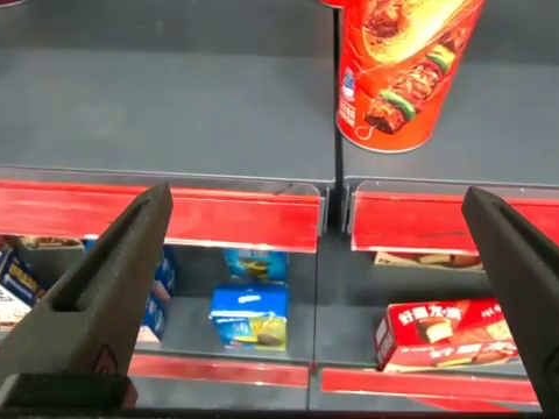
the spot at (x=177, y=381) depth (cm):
52.6
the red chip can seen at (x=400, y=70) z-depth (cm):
19.8
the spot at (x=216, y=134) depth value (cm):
26.2
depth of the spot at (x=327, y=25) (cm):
34.2
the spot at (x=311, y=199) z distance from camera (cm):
22.7
